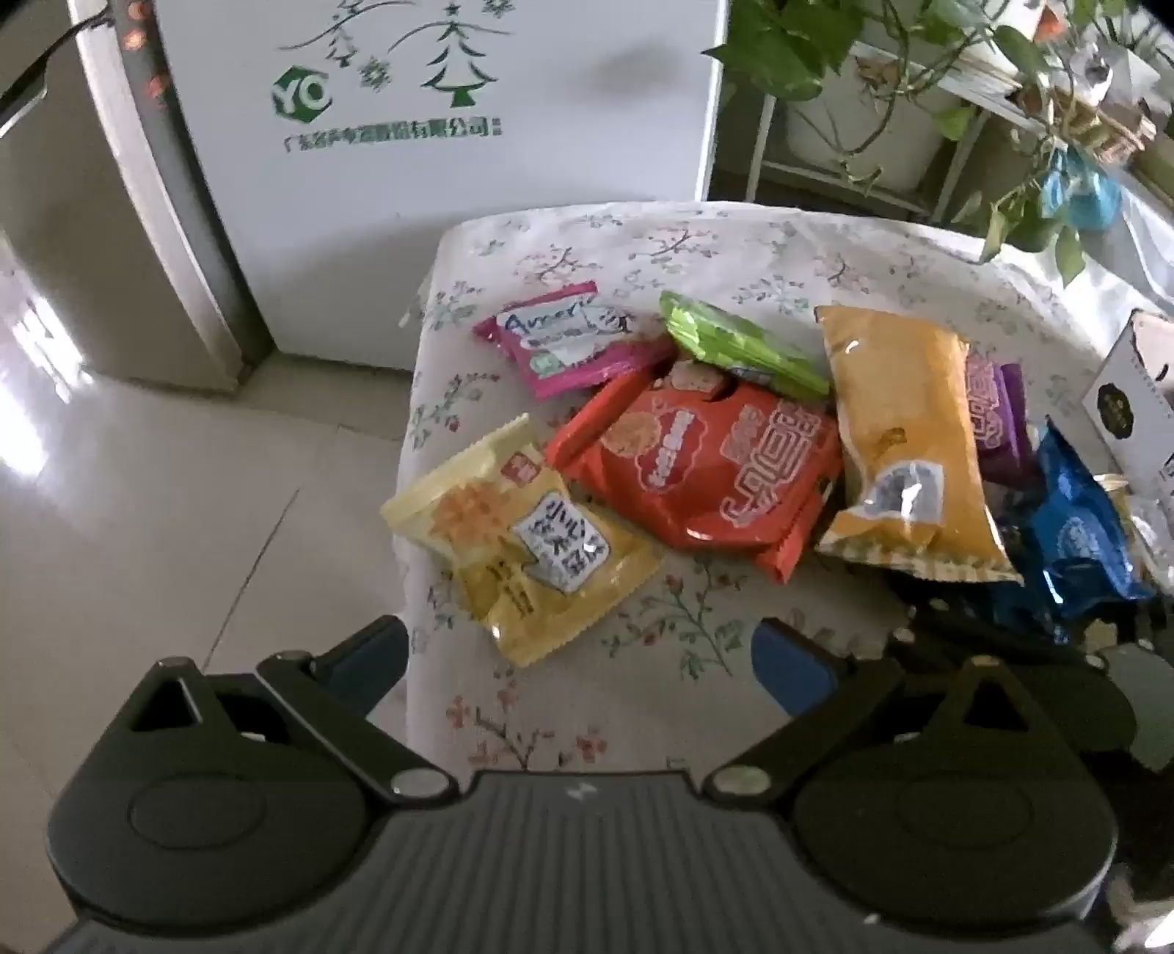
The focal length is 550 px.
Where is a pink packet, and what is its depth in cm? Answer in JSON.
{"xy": [572, 345], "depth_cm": 22.9}
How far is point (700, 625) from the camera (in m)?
0.183
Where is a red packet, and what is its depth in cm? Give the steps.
Location: (697, 470)
Opposite edges: (580, 412), (822, 509)
Span in pixels = √((822 - 580)² + (509 - 412)²) = 261 px
Physical span ≈ 9.5 cm
Distance = focal length × physical span / span in pixels = 550 × 9.5 / 261 = 20.0 cm
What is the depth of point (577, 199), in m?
0.382
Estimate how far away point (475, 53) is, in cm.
28.8
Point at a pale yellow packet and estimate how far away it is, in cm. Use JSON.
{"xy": [521, 543], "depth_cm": 18.4}
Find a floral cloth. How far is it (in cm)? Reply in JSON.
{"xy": [660, 242], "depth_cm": 33.3}
